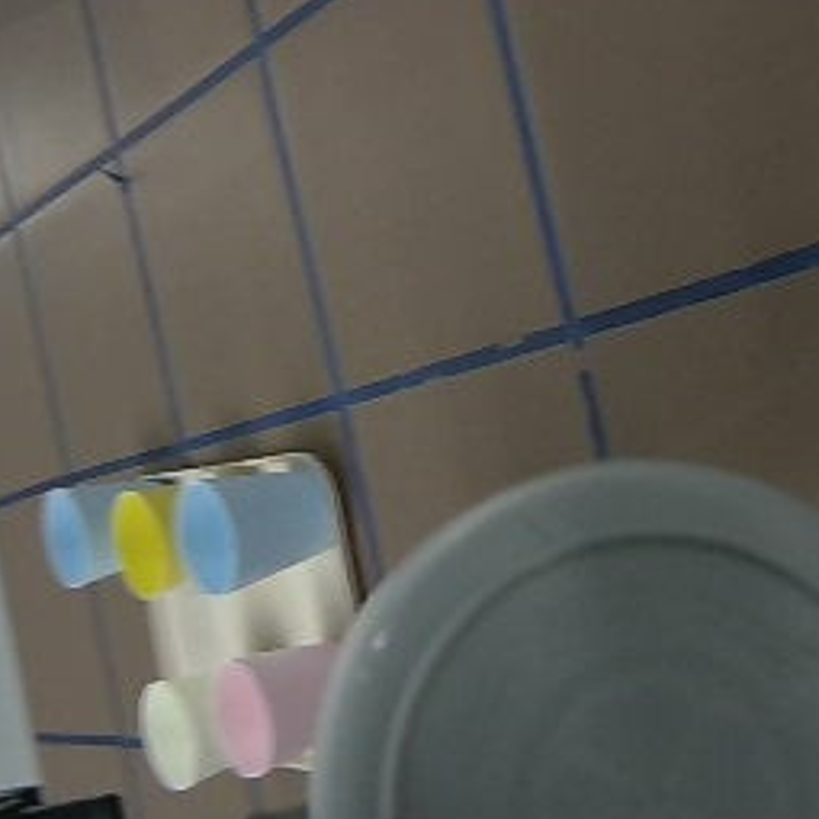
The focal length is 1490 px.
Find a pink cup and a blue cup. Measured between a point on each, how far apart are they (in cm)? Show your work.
Pink cup: at (268, 695), depth ≈ 93.7 cm
Blue cup: at (261, 521), depth ≈ 94.7 cm
Gap across the image ≈ 10.8 cm
Depth gap = 94.7 - 93.7 = 1.0 cm
Distance = √(gap across the image² + depth gap²) = √(10.8² + 1.0²) = 10.8 cm
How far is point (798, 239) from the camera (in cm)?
65.5
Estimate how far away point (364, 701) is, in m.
0.147
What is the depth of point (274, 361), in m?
1.026
